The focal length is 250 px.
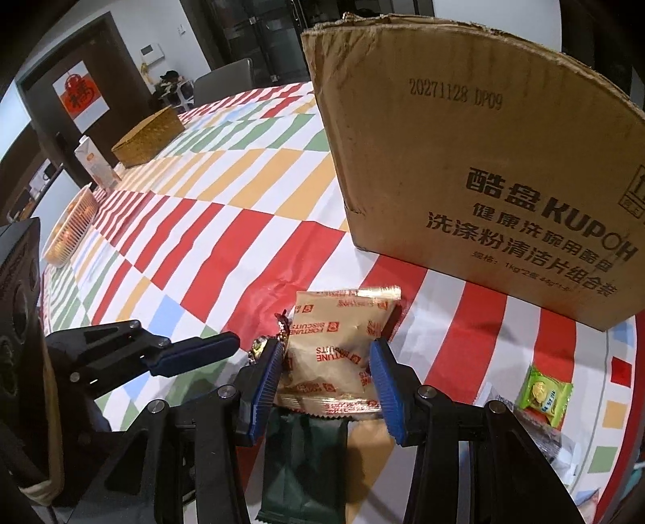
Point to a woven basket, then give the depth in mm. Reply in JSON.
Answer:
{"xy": [147, 137], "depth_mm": 435}

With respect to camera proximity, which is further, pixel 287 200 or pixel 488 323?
pixel 287 200

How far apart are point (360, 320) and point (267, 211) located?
157 millimetres

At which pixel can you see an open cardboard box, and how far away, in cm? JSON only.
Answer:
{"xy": [484, 161], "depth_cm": 7.4}

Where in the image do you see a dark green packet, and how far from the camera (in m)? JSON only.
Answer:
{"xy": [302, 460], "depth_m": 0.110}

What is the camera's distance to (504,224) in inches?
3.67

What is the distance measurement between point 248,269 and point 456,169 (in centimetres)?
16.9

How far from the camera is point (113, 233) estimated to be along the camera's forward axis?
321 mm

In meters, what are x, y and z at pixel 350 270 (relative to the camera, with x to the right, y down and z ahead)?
(0.017, -0.005, 0.177)

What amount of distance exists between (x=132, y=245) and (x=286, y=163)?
246mm

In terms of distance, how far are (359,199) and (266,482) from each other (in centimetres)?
17.5

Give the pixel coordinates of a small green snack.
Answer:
(544,395)

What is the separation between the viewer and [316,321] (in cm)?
12.8

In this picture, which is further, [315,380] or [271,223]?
[271,223]

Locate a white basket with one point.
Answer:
[71,228]

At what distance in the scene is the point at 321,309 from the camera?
134mm

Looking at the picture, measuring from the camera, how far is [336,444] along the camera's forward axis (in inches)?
4.43

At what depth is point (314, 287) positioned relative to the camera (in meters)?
0.18

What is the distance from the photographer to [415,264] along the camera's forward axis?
166mm

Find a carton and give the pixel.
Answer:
(95,161)

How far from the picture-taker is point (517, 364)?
0.380ft

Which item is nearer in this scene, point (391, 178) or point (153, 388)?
point (391, 178)

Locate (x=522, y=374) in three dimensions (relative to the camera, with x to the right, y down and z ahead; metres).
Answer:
(0.124, 0.061, 0.112)
